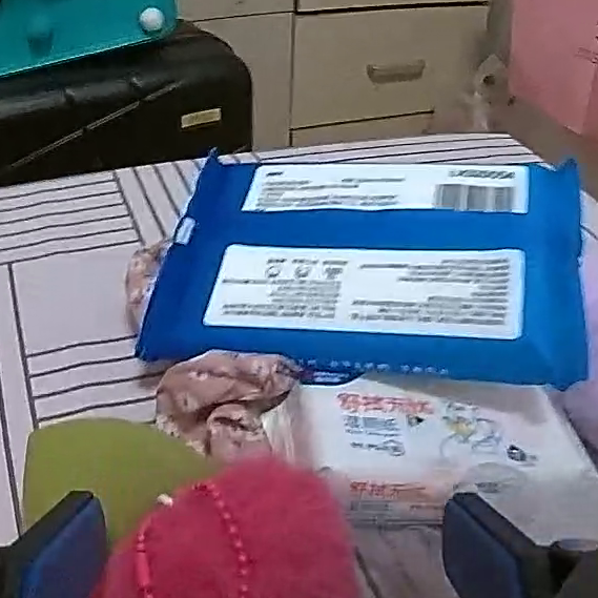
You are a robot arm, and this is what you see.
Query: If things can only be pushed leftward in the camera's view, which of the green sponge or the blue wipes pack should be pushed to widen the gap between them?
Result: The green sponge.
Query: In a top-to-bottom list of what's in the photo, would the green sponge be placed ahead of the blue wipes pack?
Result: No.
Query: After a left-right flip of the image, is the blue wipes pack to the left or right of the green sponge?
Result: Left.
